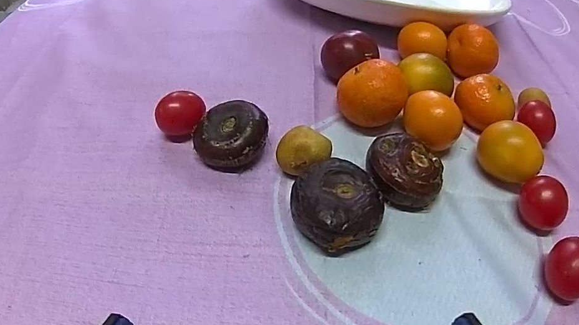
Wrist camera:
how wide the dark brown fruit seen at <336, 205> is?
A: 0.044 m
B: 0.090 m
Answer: A
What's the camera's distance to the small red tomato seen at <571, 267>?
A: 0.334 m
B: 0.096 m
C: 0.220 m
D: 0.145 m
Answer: D
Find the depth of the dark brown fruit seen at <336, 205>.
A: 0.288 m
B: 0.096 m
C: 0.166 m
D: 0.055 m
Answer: C
